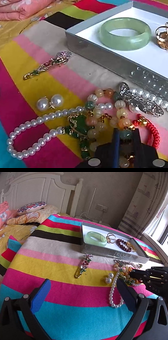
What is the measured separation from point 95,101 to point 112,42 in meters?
0.10

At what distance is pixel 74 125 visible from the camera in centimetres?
13.3

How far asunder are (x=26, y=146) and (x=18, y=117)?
3.9 centimetres

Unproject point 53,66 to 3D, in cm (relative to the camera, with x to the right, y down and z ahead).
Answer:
(-4.2, -2.3, 20.3)

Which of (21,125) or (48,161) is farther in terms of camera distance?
(21,125)

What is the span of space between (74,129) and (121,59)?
0.08m

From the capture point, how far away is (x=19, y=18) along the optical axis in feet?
2.94

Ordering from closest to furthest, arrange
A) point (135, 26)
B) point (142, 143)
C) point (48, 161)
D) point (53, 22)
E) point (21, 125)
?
point (142, 143)
point (48, 161)
point (21, 125)
point (135, 26)
point (53, 22)

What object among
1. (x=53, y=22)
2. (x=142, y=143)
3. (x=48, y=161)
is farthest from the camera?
(x=53, y=22)

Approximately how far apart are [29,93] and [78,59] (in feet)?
0.26

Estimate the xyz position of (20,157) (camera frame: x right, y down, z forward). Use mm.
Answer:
(-66, 67, 127)

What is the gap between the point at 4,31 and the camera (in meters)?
0.87

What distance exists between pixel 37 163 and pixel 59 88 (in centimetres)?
8.8

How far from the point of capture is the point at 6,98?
0.617ft

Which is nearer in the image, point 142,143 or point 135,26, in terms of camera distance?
point 142,143

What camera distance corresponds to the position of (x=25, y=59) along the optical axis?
0.24 m

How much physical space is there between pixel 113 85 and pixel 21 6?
955 mm

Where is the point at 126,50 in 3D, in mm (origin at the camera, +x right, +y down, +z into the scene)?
(56, -47, 198)

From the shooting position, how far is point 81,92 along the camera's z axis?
168mm

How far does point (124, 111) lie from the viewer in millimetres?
133

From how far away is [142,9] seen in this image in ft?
0.86

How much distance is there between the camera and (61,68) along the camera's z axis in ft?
0.67

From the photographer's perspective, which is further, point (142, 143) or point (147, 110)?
point (147, 110)
